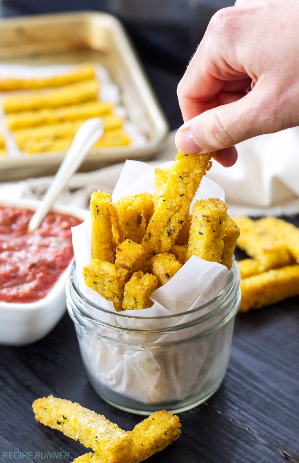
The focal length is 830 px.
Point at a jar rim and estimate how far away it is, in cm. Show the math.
Position in the image: (201, 308)
Edge pixels: (83, 301), (236, 290)
Size in pixels = √((236 − 83)² + (301 − 290)²) = 153 px
Actual size ≈ 7.8 cm
Depth = focal length × actual size / size in pixels = 830 × 7.8 / 153 = 42.3 cm
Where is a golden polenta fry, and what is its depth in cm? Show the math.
Position in the image: (62, 130)
Edge pixels: (14, 137), (122, 120)
Size in pixels = √((122 − 14)² + (137 − 120)²) = 109 px
Actual size ≈ 9.8 cm
Depth = focal length × actual size / size in pixels = 830 × 9.8 / 109 = 74.6 cm
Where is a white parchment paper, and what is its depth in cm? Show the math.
Position in the image: (166, 299)
Edge pixels: (151, 166), (155, 401)
Size in pixels = √((155 − 151)² + (401 − 166)²) = 235 px
Actual size ≈ 12.0 cm
Depth = focal length × actual size / size in pixels = 830 × 12.0 / 235 = 42.4 cm
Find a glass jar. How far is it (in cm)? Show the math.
Position in the image: (155, 350)
Edge pixels: (82, 352), (229, 348)
Size in pixels = √((229 − 82)² + (352 − 348)²) = 147 px
Actual size ≈ 7.6 cm
Depth = focal length × actual size / size in pixels = 830 × 7.6 / 147 = 42.9 cm
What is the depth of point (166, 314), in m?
0.404
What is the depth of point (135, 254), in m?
0.397
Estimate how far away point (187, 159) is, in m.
0.401
